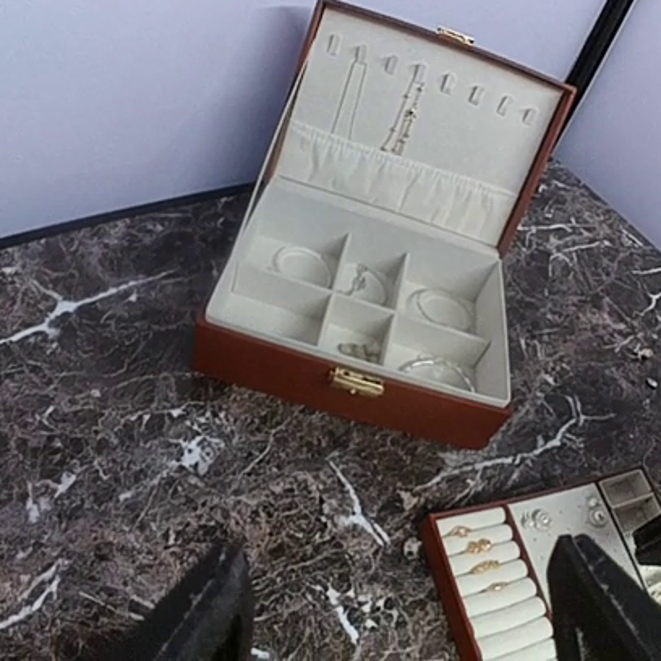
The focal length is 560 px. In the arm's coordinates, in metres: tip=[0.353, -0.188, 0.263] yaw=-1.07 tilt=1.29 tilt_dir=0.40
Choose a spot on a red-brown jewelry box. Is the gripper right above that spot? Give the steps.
Red-brown jewelry box: pixel (355, 305)
Spot straight below the gripper: below the picture
Gap right in the picture ≈ 0.034 m
Gap up in the picture ≈ 0.286 m
Picture right, in the arm's axes = (cos(yaw), sin(yaw)) = (cos(-1.07), sin(-1.07)) = (0.480, -0.877)
Picture up, in the arm's axes = (-sin(yaw), cos(yaw)) = (0.877, 0.480)
Move = gap right × picture right + gap up × picture up = 0.034 × (0.480, -0.877) + 0.286 × (0.877, 0.480) = (0.267, 0.107) m
Goal = tip + move = (0.353, -0.188) + (0.267, 0.107) = (0.620, -0.081) m
Length of the move = √(0.267² + 0.107²) = 0.288 m
Lined up (within 0.02 m)? 0.288 ≥ 0.02, so no
